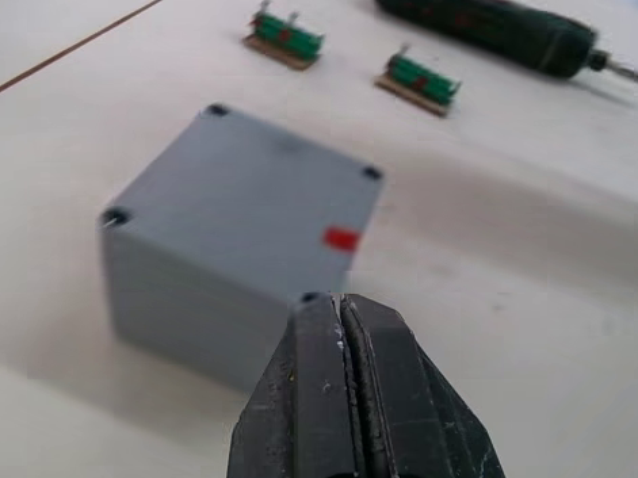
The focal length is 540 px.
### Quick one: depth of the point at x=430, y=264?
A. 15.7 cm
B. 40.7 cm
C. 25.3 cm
C

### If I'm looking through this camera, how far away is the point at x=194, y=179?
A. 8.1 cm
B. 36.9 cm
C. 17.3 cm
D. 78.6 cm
C

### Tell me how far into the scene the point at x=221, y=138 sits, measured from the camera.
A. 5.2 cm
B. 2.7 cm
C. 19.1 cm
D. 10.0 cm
C

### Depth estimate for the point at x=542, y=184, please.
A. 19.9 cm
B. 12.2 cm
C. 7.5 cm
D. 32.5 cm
D

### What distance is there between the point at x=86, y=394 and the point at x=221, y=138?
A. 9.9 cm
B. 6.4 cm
A

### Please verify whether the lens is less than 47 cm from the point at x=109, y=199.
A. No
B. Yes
B

